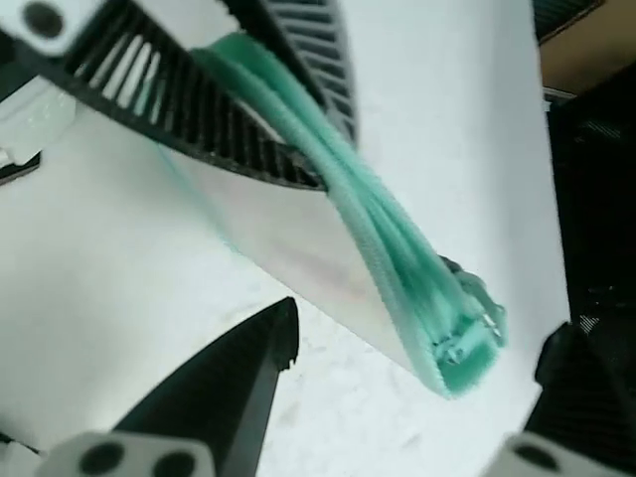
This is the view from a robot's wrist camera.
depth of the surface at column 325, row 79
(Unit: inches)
4.8 in
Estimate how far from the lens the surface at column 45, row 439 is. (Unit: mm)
250 mm
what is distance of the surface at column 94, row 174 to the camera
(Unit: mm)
286 mm
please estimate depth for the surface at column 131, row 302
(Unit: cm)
29.3 cm
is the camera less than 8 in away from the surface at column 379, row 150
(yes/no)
no
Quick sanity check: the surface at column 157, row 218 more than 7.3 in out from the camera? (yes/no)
yes
